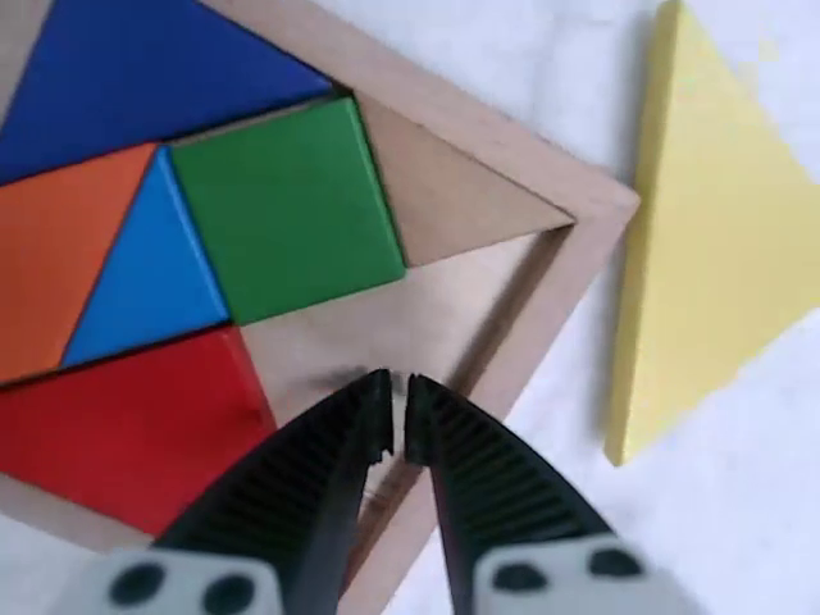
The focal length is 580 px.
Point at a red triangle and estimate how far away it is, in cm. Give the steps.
Location: (122, 429)
Opposite edges: (17, 478), (267, 408)
Size in the image = sqrt((267 - 17)**2 + (478 - 408)**2) = 260 px
Real size ~ 5.6 cm
Depth = focal length * real size / size in the image = 580 * 5.6 / 260 = 12.5 cm
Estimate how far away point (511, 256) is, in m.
0.124
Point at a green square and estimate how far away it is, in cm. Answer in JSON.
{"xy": [288, 212], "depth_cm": 11.2}
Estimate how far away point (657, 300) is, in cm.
12.1
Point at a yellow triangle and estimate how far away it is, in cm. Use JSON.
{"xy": [718, 244], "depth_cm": 12.0}
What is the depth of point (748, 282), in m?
0.123
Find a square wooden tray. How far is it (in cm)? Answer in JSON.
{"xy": [577, 244], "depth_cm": 11.6}
